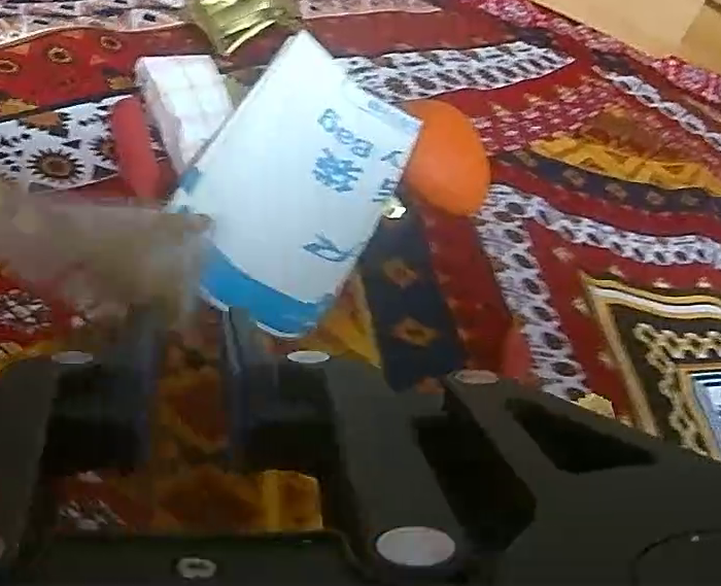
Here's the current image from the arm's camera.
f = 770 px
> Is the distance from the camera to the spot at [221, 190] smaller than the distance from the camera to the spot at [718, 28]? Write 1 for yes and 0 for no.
1
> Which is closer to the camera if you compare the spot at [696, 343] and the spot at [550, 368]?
the spot at [550, 368]
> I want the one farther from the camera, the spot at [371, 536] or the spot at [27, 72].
the spot at [27, 72]
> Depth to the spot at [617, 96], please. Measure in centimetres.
50.7 cm
